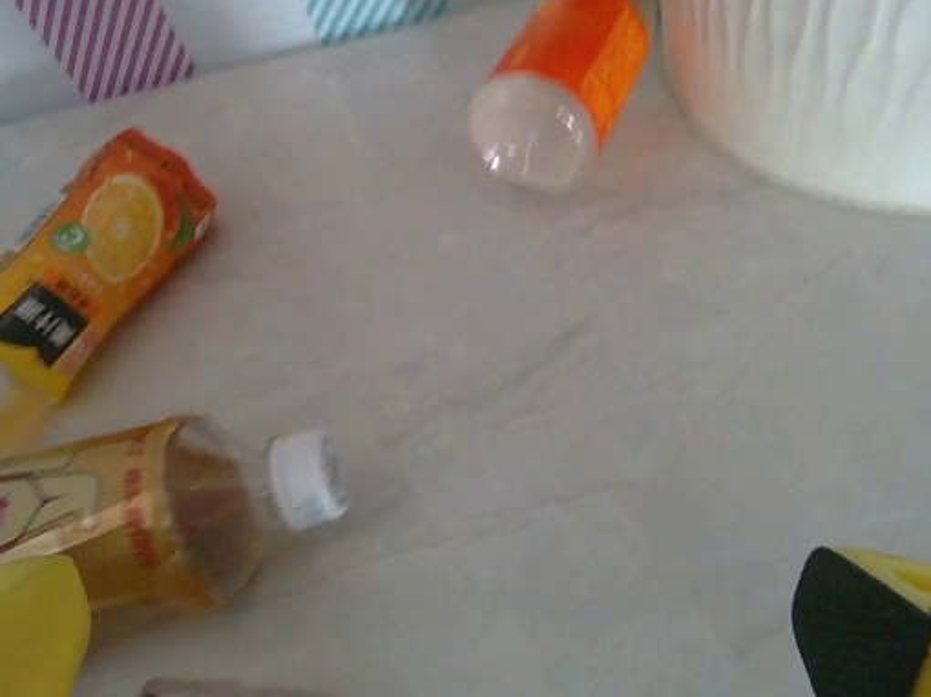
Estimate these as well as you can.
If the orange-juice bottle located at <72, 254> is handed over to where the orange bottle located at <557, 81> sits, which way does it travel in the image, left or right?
right
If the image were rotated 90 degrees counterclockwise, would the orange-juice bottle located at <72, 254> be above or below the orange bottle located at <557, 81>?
below
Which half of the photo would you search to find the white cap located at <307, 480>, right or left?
left
